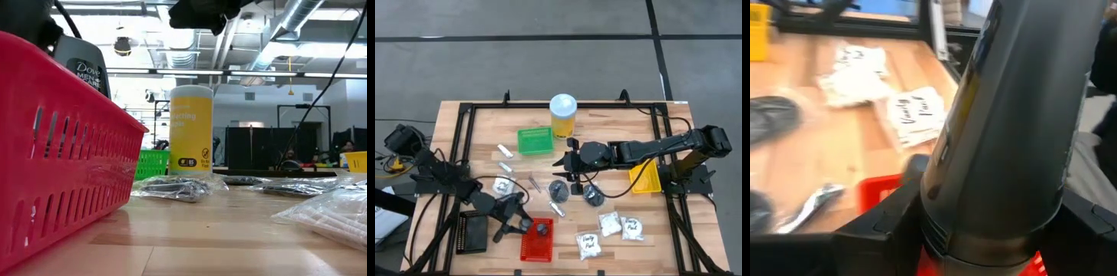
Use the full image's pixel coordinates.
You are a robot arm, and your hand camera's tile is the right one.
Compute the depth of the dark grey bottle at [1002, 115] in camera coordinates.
6.0 centimetres
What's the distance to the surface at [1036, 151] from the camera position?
6.1 centimetres
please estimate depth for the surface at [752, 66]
41.0 centimetres
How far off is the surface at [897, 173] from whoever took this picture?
28.1 centimetres
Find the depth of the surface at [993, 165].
6.2 centimetres
